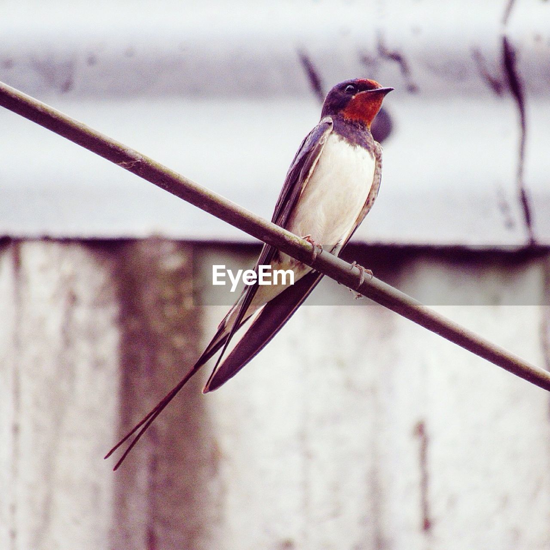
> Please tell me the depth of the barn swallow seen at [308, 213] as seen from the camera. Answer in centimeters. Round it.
Approximately 37 cm.
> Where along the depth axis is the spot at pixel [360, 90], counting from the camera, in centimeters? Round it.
It's about 37 cm away.
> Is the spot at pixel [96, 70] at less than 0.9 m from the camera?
Yes
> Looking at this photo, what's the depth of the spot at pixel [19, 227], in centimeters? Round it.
Roughly 43 cm from the viewpoint.
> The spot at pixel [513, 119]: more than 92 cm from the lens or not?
No
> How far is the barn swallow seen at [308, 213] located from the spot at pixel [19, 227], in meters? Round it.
Roughly 0.14 m in a straight line.
